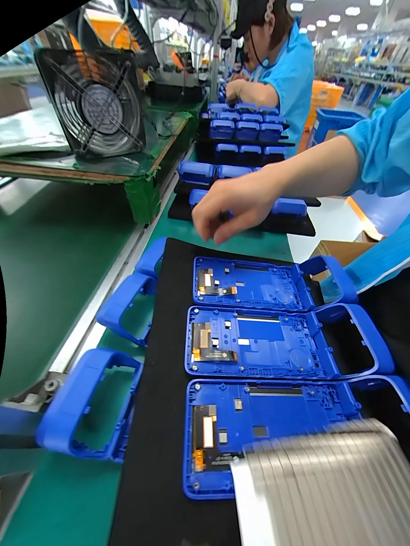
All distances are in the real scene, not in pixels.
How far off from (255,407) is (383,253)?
0.772 feet

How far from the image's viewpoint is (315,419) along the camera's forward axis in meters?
0.189

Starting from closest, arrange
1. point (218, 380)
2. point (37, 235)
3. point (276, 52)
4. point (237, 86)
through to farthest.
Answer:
point (218, 380), point (37, 235), point (276, 52), point (237, 86)

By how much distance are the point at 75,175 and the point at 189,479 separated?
469 mm

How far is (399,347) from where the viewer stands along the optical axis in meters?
0.194

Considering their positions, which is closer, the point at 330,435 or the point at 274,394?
the point at 330,435

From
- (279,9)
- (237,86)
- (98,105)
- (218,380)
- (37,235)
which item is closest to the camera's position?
(218,380)

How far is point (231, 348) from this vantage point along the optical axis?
223mm

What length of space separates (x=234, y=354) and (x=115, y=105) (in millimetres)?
482

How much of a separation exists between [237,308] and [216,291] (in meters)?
0.035

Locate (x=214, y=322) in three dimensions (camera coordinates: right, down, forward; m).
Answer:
(0.011, 0.062, 0.241)

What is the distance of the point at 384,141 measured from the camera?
0.861 feet

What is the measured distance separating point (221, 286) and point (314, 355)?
14.2 centimetres

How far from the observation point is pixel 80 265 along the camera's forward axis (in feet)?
1.641

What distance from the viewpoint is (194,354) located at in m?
0.212

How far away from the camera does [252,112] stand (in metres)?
0.727

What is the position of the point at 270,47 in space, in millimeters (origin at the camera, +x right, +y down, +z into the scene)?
(269, -927, 794)

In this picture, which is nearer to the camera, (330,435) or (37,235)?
(330,435)

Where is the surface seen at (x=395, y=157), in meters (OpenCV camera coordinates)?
(0.241, -0.146, 0.244)

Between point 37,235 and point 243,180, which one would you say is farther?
point 37,235

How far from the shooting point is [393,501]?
4.60 inches

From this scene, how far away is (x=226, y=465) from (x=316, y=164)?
1.266ft

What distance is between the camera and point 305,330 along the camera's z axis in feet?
0.832
